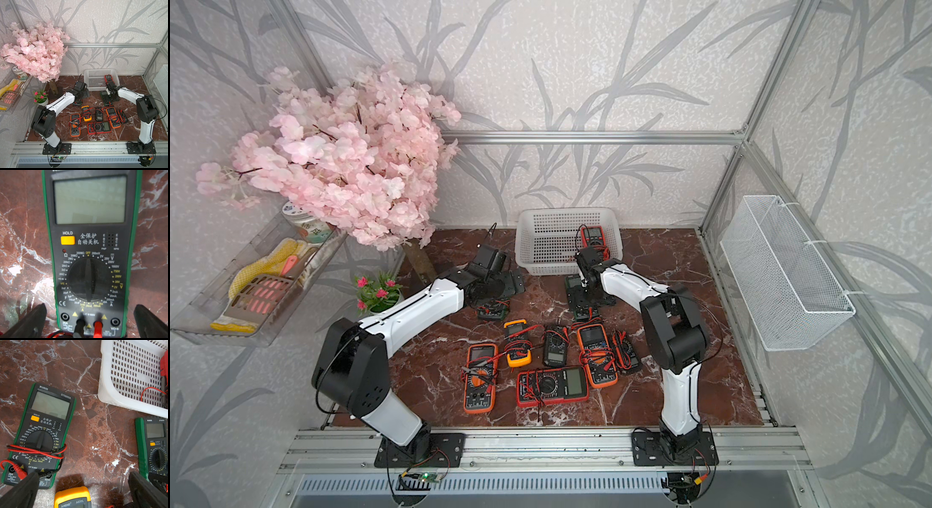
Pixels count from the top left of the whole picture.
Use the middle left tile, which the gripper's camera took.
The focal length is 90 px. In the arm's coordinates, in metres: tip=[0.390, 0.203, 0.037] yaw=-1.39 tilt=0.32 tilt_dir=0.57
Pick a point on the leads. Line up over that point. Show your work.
Leads: at (97, 325)
Where the gripper would land: (90, 306)
Gap right in the image ≈ 0.008 m
Gap up in the image ≈ -0.020 m
Image right, in the arm's axes = (cos(yaw), sin(yaw)) = (cos(-1.39), sin(-1.39)) = (0.180, -0.984)
Image up, in the arm's axes = (-sin(yaw), cos(yaw)) = (0.984, 0.180)
Move = gap right · image right + gap up · image up = 0.008 · (0.180, -0.984) + (-0.020) · (0.984, 0.180) = (-0.018, -0.011) m
New position = tip + move = (0.390, 0.203) + (-0.018, -0.011) = (0.372, 0.192) m
Length of the move = √((-0.018)² + (-0.011)²) = 0.021 m
Already lined up (within 0.02 m)? 0.021 ≥ 0.02, so no
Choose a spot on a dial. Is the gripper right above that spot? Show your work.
Dial: at (89, 279)
Where the gripper would land: (90, 306)
Gap right in the image ≈ -0.002 m
Gap up in the image ≈ 0.028 m
Image right, in the arm's axes = (cos(yaw), sin(yaw)) = (cos(-1.39), sin(-1.39)) = (0.180, -0.984)
Image up, in the arm's axes = (-sin(yaw), cos(yaw)) = (0.984, 0.180)
Move = gap right · image right + gap up · image up = -0.002 · (0.180, -0.984) + 0.028 · (0.984, 0.180) = (0.027, 0.007) m
New position = tip + move = (0.390, 0.203) + (0.027, 0.007) = (0.417, 0.210) m
Length of the move = √(0.027² + 0.007²) = 0.028 m
Lined up (within 0.02 m)? 0.028 ≥ 0.02, so no
